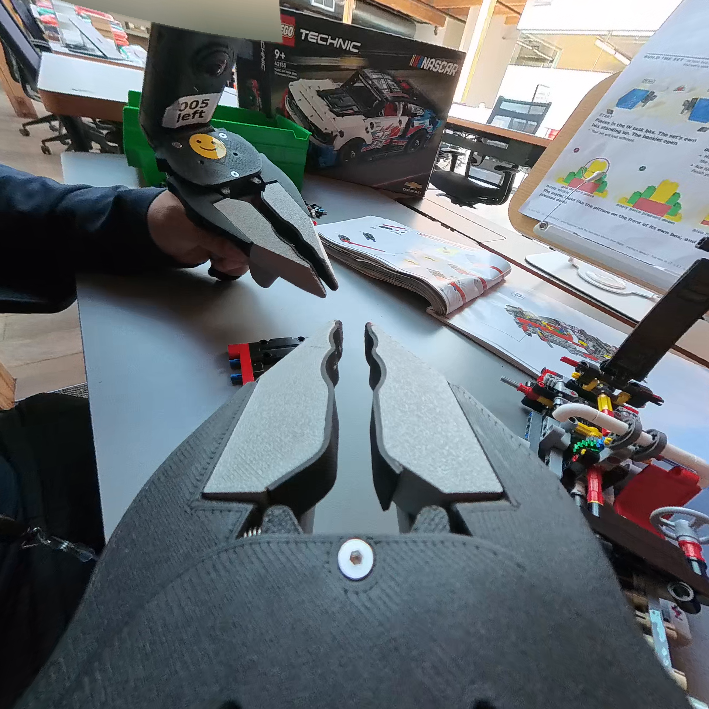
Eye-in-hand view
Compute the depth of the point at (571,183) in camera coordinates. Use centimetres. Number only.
43.1
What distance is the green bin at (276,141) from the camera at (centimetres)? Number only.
52.0
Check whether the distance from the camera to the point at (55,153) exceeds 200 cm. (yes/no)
yes
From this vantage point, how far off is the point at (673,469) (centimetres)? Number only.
16.4
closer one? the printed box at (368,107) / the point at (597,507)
point at (597,507)
